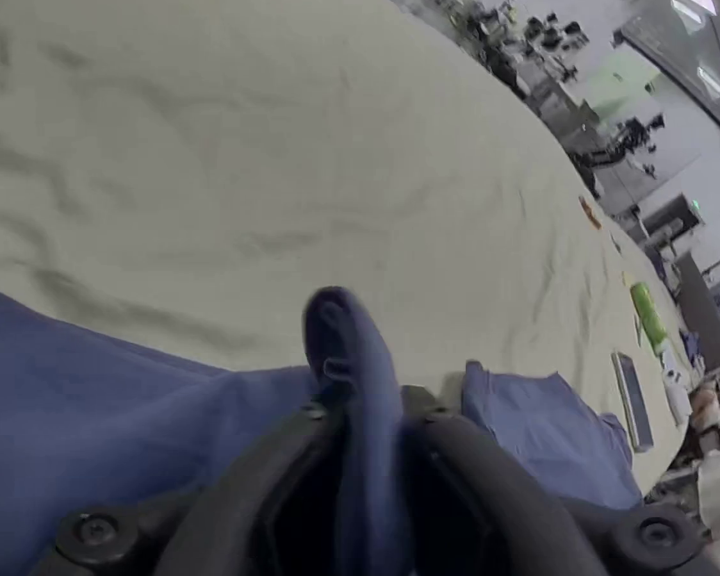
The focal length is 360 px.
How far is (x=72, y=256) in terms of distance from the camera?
0.394 ft

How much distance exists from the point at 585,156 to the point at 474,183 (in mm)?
4468

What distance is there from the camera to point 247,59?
0.246 m

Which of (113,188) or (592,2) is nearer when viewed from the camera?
(113,188)

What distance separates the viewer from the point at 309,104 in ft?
0.883

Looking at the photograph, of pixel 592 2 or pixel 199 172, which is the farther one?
pixel 592 2

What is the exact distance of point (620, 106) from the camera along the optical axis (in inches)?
152.01

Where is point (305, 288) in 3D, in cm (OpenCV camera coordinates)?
(-2.8, 0.0, 19.0)

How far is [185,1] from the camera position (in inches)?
9.01

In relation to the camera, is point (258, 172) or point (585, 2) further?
point (585, 2)

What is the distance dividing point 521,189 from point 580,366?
286mm

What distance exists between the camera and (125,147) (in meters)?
0.153

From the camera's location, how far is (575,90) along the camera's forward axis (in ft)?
14.735

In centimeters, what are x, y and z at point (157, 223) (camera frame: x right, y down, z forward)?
(-9.5, -2.7, 15.2)

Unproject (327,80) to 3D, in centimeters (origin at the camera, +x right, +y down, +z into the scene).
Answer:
(-3.4, -19.6, 30.5)

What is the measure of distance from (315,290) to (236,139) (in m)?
0.107

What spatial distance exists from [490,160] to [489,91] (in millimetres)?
431

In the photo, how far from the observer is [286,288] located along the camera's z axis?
7.20 inches

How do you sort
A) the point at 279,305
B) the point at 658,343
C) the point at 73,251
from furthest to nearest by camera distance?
the point at 658,343
the point at 279,305
the point at 73,251

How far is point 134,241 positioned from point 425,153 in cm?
30.0

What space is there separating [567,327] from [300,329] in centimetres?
33.4

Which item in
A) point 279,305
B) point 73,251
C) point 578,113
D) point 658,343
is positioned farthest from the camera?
point 578,113

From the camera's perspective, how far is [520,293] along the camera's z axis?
13.29 inches
